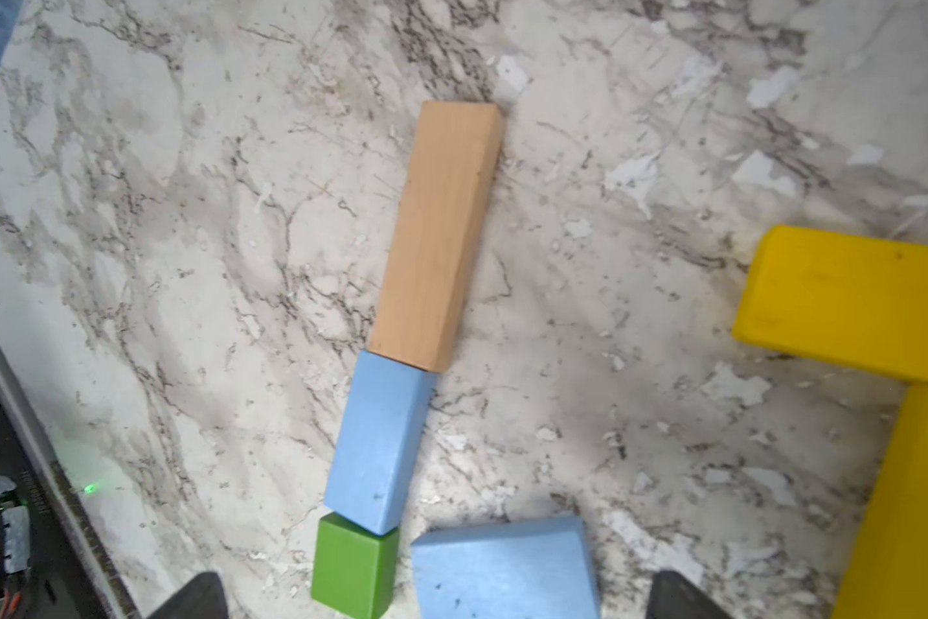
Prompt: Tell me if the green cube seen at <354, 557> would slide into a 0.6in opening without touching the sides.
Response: no

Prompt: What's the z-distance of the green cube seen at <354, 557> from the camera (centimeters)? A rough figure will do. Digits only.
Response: 17

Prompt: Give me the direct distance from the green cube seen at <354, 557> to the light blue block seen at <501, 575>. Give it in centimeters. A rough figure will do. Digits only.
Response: 6

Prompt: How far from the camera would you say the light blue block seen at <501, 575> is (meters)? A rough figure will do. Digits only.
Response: 0.14

